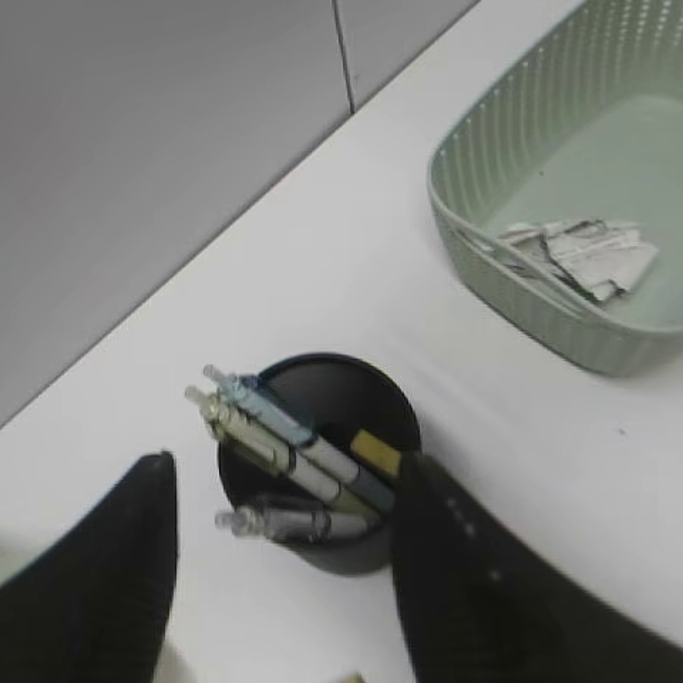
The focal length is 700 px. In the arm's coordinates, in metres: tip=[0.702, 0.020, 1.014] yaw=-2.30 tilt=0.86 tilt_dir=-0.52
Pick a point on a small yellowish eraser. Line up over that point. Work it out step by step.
Small yellowish eraser: pixel (369, 447)
Going straight down, the gripper lands at: (393, 621)
Error right in the image ≈ -0.002 m
Error up in the image ≈ 0.070 m
Image right, in the arm's axes = (cos(yaw), sin(yaw)) = (cos(-2.30), sin(-2.30)) = (-0.666, -0.746)
Image up, in the arm's axes = (-sin(yaw), cos(yaw)) = (0.746, -0.666)
Move = error right · image right + error up · image up = -0.002 · (-0.666, -0.746) + 0.070 · (0.746, -0.666) = (0.054, -0.045) m
Goal = tip + move = (0.702, 0.020) + (0.054, -0.045) = (0.756, -0.025) m
Distance to move = √(0.054² + (-0.045)²) = 0.070 m
Lined up to begin with (within 0.02 m)? 0.070 ≥ 0.02, so no
